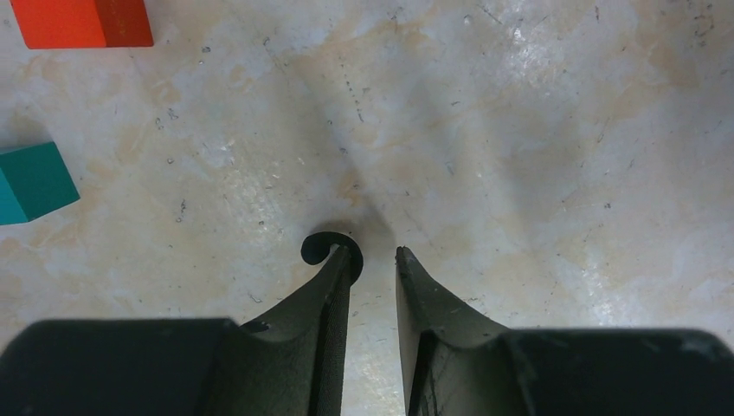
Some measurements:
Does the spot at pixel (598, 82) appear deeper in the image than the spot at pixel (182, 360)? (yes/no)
yes
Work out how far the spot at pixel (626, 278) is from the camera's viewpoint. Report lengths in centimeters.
roughly 16.4 centimetres
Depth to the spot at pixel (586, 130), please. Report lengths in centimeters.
roughly 13.9 centimetres
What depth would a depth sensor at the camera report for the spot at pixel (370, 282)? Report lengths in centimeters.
roughly 16.9 centimetres
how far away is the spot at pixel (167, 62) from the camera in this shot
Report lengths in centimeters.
roughly 13.5 centimetres
